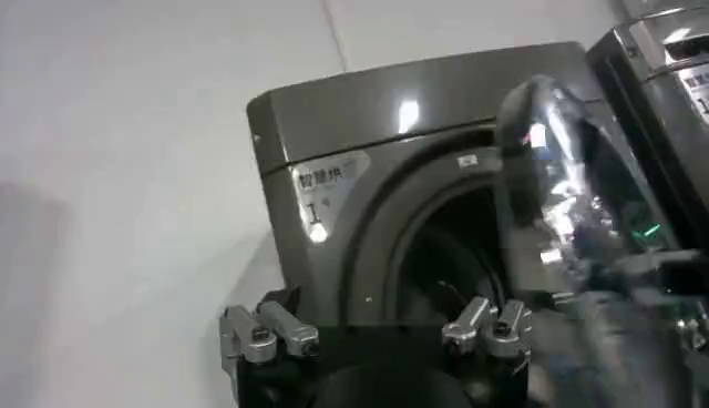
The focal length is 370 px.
Quick one: depth of the spot at [36, 257]?
A. 0.547 m
B. 1.068 m
Answer: B
The spot at [64, 49] is how far from the spot at [36, 257]?
A. 0.192 m
B. 0.765 m
C. 0.384 m
Answer: B
Which is further into the scene, the spot at [470, 190] or the spot at [131, 305]?
A. the spot at [131, 305]
B. the spot at [470, 190]
Answer: A
